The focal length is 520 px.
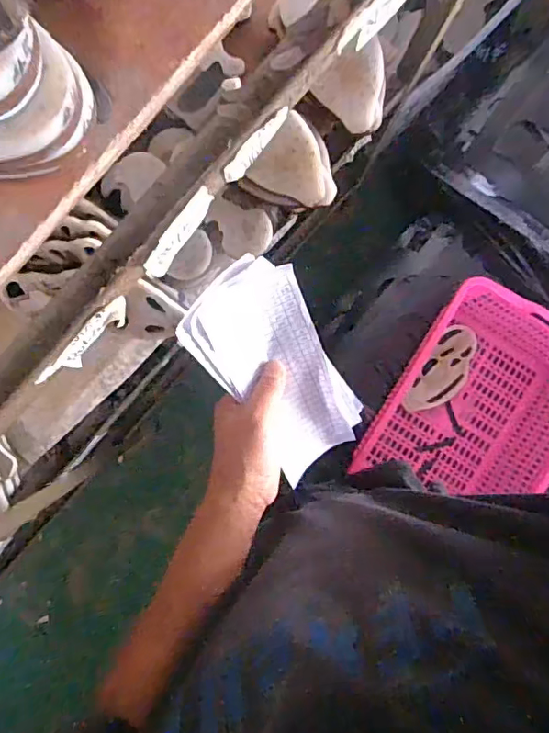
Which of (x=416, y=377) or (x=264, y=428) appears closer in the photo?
(x=264, y=428)

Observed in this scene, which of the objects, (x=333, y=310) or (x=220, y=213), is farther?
(x=333, y=310)

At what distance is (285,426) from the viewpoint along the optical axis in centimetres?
49.5

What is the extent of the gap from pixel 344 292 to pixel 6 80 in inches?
41.51

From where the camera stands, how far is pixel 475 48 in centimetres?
114.7

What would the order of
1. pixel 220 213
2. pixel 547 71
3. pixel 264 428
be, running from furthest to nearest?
pixel 547 71 → pixel 220 213 → pixel 264 428

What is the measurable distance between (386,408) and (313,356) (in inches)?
29.05

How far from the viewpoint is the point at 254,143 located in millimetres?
390

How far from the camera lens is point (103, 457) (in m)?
1.474

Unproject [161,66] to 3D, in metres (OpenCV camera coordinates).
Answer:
(-0.077, -0.204, 0.357)

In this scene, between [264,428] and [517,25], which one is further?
[517,25]

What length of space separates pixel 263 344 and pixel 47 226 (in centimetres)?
20.2

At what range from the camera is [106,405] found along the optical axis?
837 millimetres

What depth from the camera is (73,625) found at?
153.8 centimetres

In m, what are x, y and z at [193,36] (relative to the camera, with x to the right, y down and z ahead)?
(-0.055, -0.224, 0.357)

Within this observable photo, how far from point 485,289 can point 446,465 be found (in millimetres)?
417

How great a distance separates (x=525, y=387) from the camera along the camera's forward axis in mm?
1211

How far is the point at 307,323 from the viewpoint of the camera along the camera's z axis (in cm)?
47.8

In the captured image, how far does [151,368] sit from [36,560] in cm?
95.8

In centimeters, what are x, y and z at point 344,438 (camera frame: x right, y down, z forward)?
(7.3, 7.5, 54.4)

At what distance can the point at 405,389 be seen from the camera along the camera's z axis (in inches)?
46.61

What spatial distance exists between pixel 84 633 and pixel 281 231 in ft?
4.444

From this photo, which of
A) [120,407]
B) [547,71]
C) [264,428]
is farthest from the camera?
[547,71]
